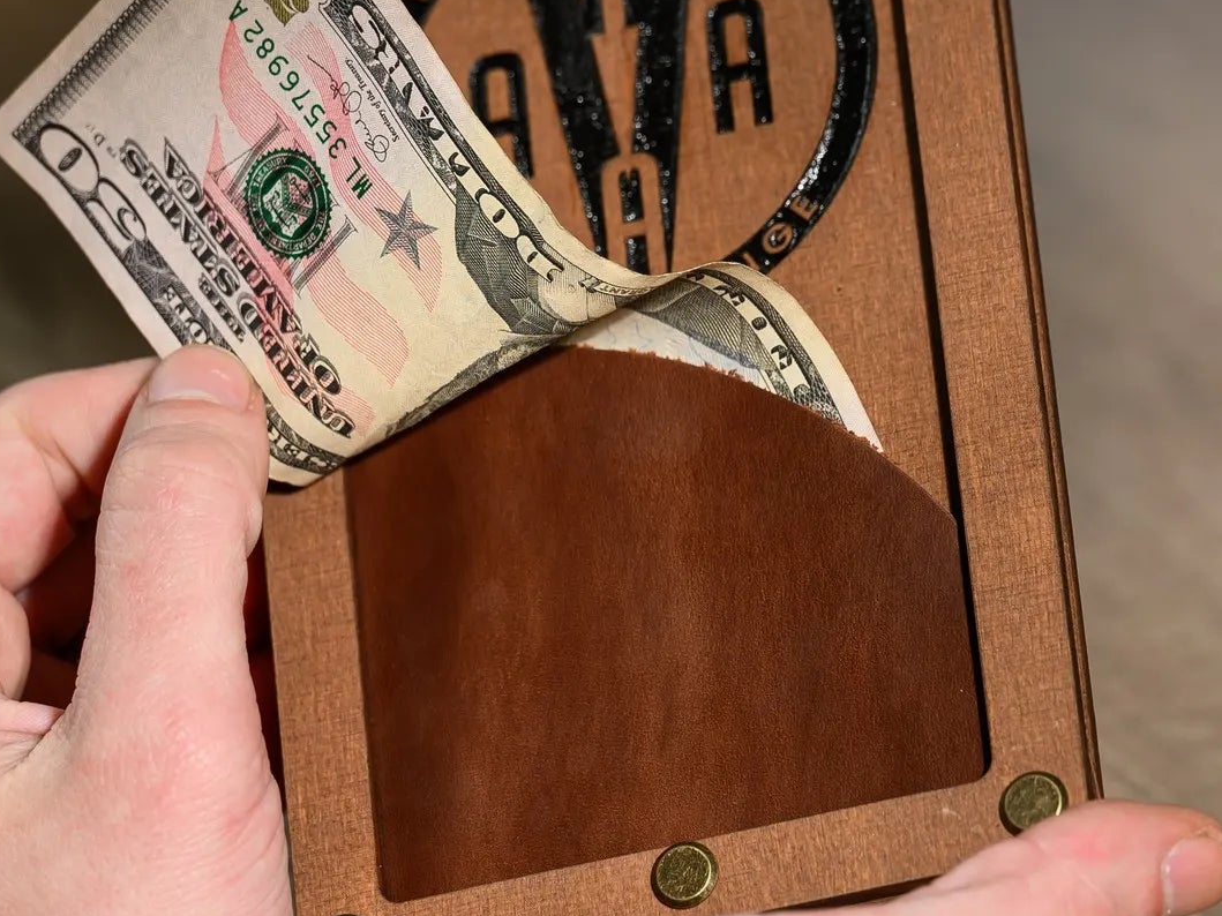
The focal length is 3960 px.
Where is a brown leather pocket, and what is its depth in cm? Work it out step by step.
Location: (645, 621)
Opposite edges: (361, 643), (965, 603)
Size in pixels = √((965 − 361)² + (643 − 603)²) = 605 px
Actual size ≈ 9.7 cm
Distance from the camera = focal length × actual size / size in pixels = 3960 × 9.7 / 605 = 63.5 cm
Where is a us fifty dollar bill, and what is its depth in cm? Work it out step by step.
Location: (342, 190)
Opposite edges: (69, 38), (874, 437)
Size in pixels = √((874 − 69)² + (437 − 38)²) = 898 px
Actual size ≈ 14.8 cm
Distance from the camera = focal length × actual size / size in pixels = 3960 × 14.8 / 898 = 65.3 cm
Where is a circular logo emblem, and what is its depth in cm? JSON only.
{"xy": [661, 40], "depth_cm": 65.7}
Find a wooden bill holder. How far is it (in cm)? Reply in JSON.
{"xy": [679, 120], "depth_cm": 65.6}
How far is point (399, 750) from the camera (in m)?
0.64
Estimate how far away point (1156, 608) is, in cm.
72.3
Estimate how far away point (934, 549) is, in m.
0.63
